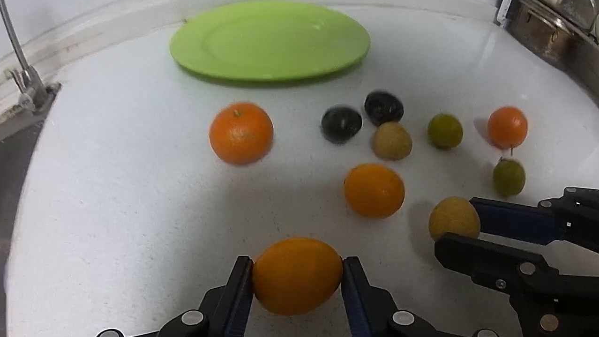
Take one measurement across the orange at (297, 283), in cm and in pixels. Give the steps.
True size: about 3.1 cm
Edge pixels: (297, 237), (297, 314)
Apparent size = 314 - 237 = 77 px
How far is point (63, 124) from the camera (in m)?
0.21
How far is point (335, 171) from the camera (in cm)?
18.6
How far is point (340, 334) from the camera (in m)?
0.13
